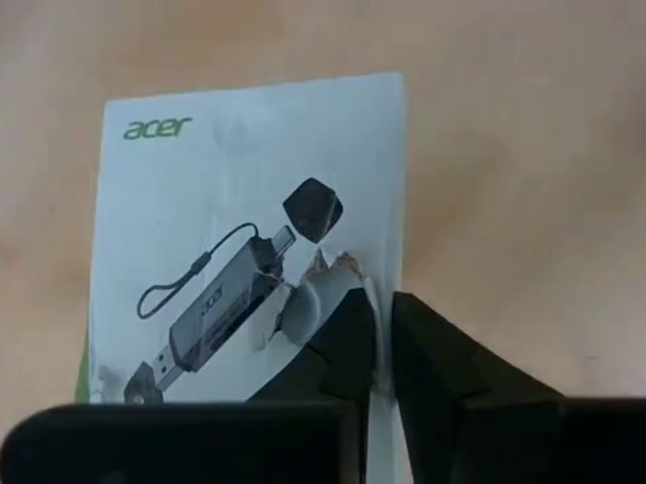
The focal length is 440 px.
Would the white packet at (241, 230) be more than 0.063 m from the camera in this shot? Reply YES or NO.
YES
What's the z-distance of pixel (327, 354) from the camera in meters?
0.073 m
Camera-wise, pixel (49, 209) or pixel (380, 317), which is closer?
Pixel (380, 317)
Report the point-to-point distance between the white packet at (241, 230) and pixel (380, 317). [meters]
0.044 m
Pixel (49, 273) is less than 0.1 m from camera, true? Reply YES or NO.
NO
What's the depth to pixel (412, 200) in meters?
0.175 m
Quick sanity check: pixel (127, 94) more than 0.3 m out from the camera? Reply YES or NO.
NO
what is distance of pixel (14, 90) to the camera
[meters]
0.188 m
